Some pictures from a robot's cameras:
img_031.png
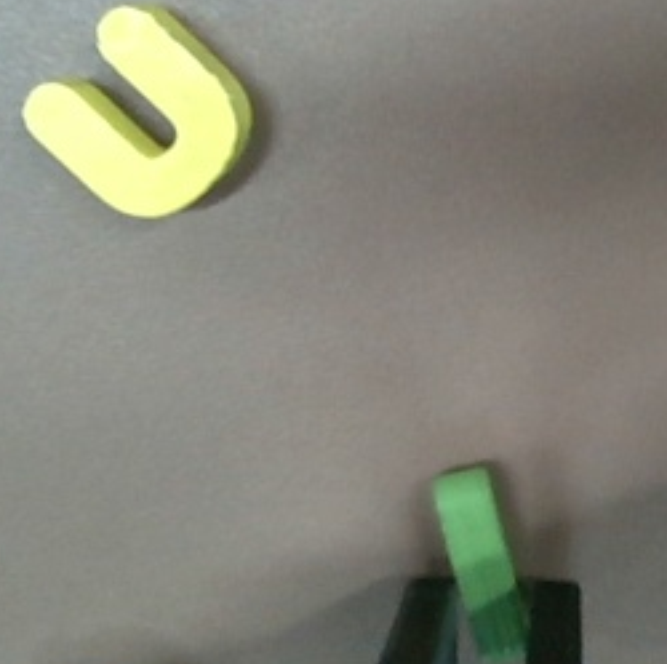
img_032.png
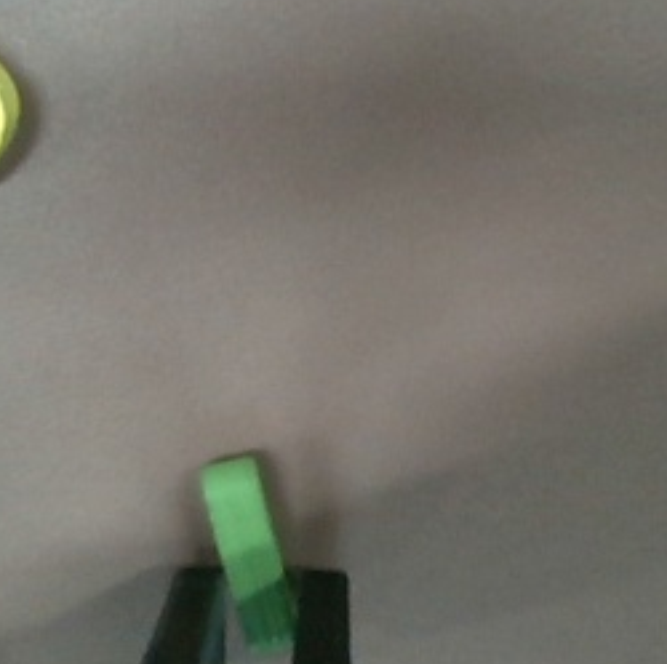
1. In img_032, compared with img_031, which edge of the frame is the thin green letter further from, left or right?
right
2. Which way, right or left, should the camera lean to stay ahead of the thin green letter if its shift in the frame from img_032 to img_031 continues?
right
